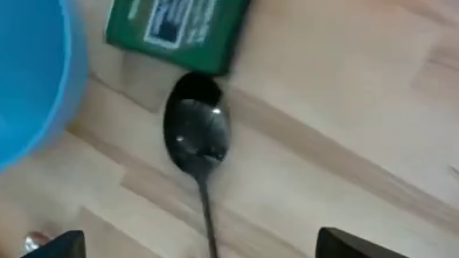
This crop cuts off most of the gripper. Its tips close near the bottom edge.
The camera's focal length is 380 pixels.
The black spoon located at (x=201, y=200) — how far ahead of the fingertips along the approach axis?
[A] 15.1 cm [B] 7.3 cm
[A]
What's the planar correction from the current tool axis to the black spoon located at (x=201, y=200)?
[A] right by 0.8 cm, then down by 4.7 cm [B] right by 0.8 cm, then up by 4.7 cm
[A]
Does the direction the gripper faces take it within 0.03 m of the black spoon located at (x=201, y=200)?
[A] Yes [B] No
[B]
